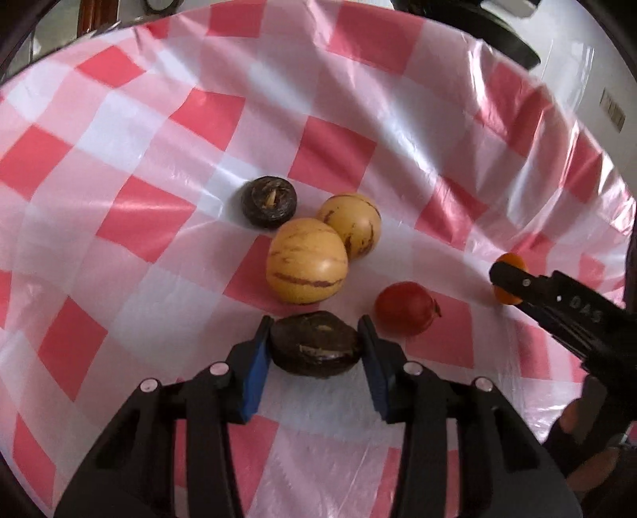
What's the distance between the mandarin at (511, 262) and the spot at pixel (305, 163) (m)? 0.184
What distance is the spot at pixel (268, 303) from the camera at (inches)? 5.4
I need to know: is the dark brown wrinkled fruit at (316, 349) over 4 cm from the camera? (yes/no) yes
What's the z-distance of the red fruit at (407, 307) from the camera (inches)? 4.8
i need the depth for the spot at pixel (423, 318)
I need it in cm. 12.1
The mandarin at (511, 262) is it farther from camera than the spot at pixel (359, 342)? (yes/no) yes
